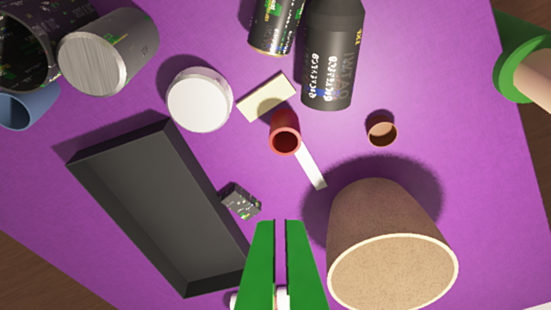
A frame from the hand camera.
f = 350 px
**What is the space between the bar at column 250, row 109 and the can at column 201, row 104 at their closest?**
Approximately 0.6 centimeters.

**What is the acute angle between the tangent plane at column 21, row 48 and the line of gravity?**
Approximately 0°.

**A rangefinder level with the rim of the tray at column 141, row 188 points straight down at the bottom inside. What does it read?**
Approximately 3.7 centimeters.

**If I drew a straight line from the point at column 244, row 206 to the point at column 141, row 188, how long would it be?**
Approximately 17.5 centimeters.

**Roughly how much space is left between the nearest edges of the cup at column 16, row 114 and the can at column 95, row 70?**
Approximately 9.6 centimeters.

